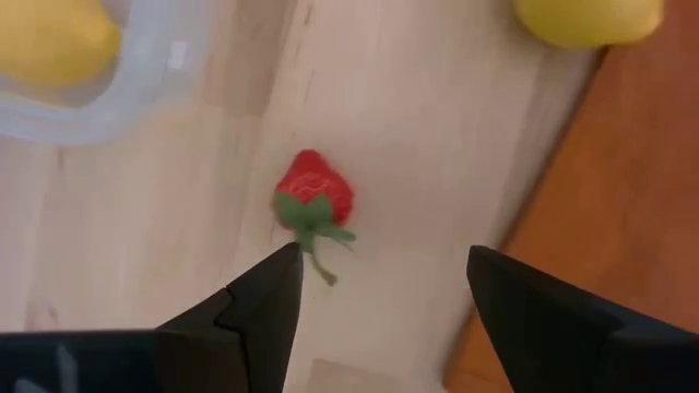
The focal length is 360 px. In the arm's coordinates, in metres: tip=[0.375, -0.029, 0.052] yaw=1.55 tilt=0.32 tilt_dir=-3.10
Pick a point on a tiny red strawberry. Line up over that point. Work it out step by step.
Tiny red strawberry: at (314, 197)
Spot straight below the gripper: (372, 234)
Error right in the image ≈ -0.023 m
Error up in the image ≈ 0.019 m
Image right, in the arm's axes = (cos(yaw), sin(yaw)) = (cos(1.55), sin(1.55)) = (0.021, 1.000)
Image up, in the arm's axes = (-sin(yaw), cos(yaw)) = (-1.000, 0.021)
Move = error right × image right + error up × image up = -0.023 × (0.021, 1.000) + 0.019 × (-1.000, 0.021) = (-0.019, -0.023) m
Goal = tip + move = (0.375, -0.029) + (-0.019, -0.023) = (0.356, -0.052) m
Length of the move = √((-0.019)² + (-0.023)²) = 0.030 m
Lined up to begin with (within 0.02 m)? 0.030 ≥ 0.02, so no
